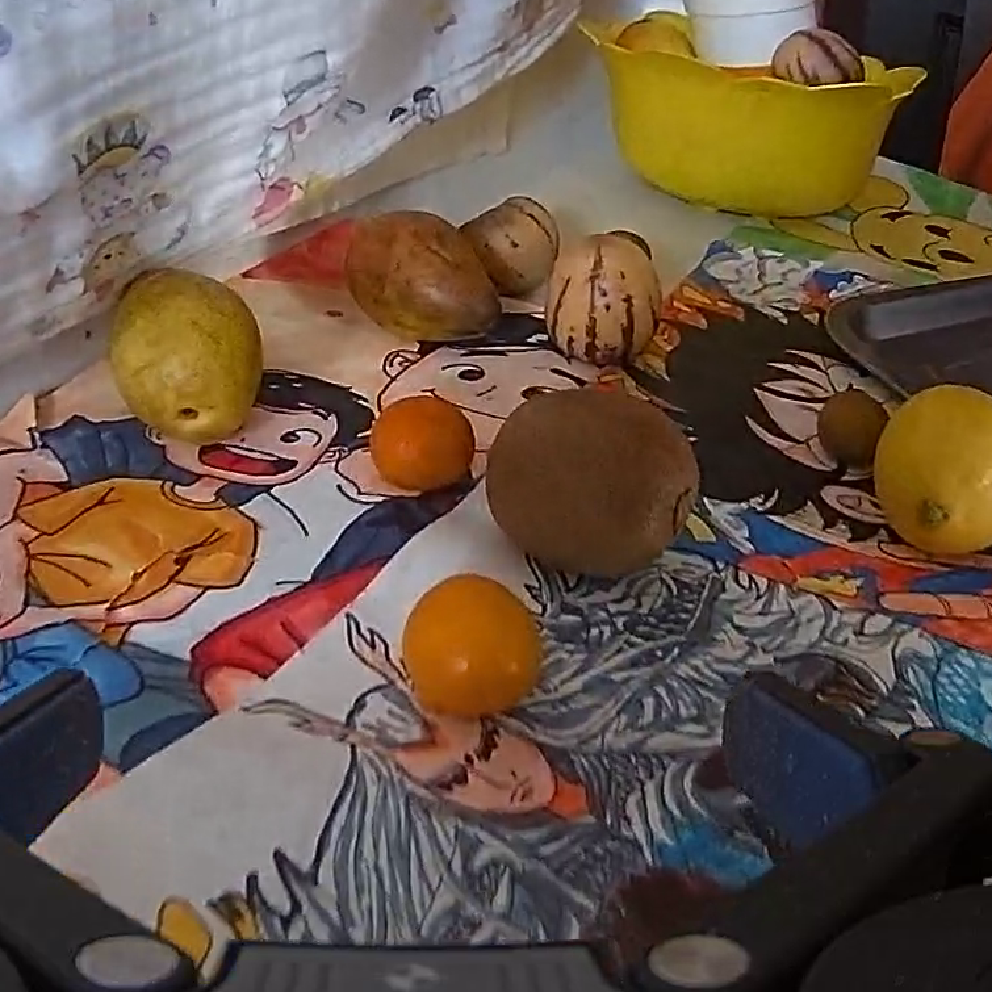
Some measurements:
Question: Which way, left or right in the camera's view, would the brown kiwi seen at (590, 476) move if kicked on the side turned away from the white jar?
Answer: right

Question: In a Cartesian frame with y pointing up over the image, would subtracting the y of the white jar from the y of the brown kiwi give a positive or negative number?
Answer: negative

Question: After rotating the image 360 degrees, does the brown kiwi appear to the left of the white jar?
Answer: yes

